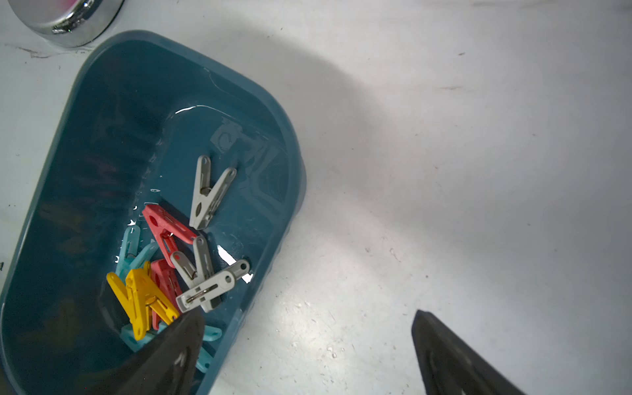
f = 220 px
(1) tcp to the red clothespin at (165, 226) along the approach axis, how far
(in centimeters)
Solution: 9.7 cm
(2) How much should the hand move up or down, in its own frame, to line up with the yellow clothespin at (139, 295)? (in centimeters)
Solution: 6.5 cm down
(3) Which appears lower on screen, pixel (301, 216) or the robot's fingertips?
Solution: the robot's fingertips
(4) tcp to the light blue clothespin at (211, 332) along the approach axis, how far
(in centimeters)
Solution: 5.8 cm
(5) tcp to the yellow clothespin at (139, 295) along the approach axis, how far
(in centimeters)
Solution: 6.9 cm
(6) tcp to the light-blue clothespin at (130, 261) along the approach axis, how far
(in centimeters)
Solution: 9.5 cm
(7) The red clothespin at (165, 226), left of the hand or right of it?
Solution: left
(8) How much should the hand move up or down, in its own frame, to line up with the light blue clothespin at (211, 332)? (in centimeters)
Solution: 9.3 cm down
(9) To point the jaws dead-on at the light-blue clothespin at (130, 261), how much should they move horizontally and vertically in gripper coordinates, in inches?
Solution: 6.6 in left / 2.1 in down
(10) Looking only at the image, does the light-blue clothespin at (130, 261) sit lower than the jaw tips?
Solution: no
